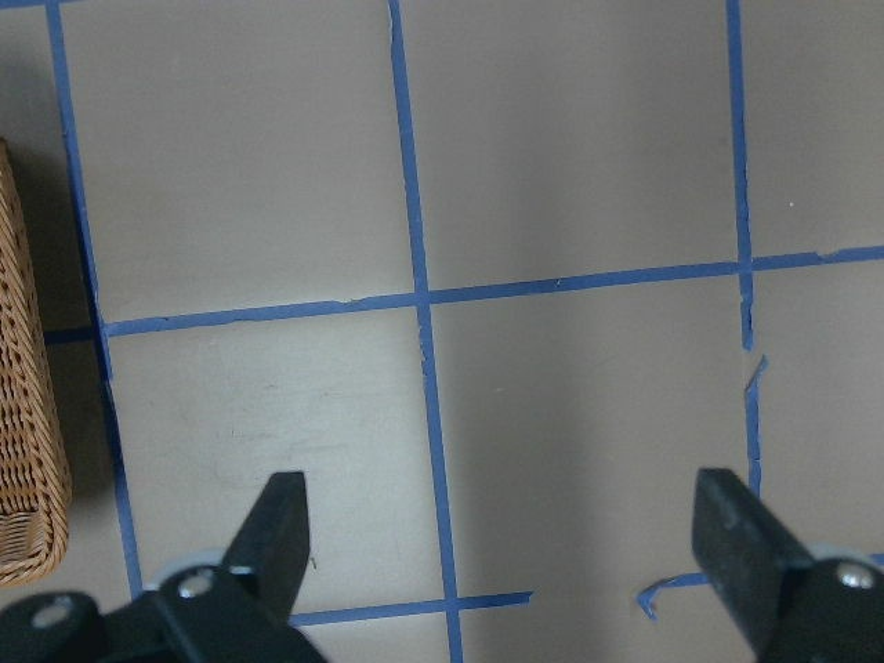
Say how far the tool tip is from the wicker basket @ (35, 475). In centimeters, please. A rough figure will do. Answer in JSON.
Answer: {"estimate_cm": 40}
